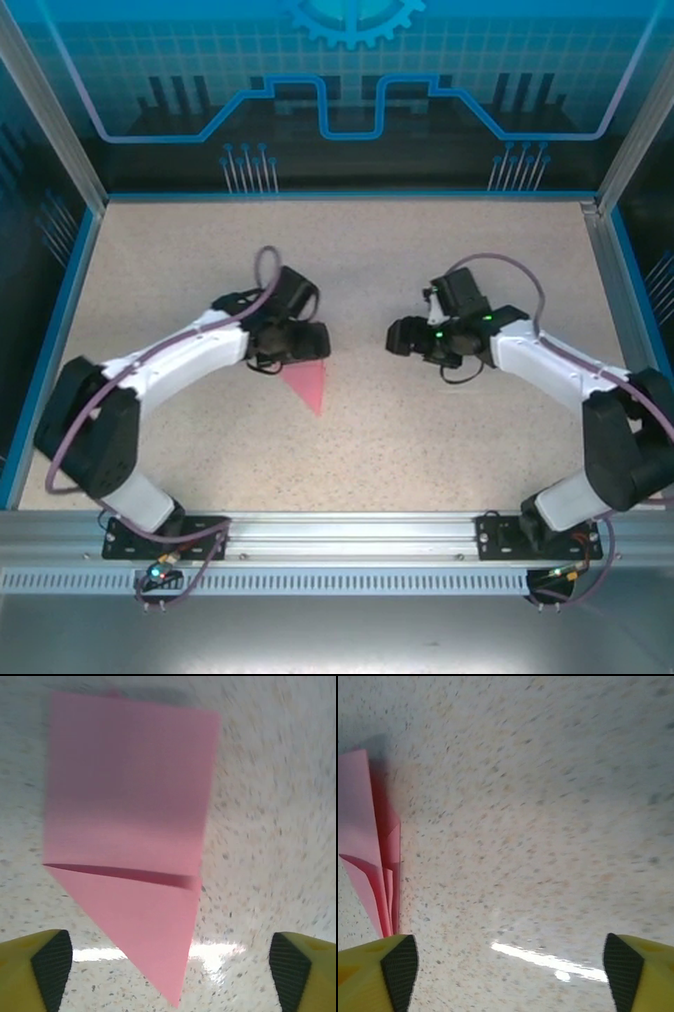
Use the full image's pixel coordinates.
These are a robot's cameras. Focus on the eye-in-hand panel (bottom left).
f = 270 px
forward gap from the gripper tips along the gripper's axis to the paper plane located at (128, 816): 90 mm
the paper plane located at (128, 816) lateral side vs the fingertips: left
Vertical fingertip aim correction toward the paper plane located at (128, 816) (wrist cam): up
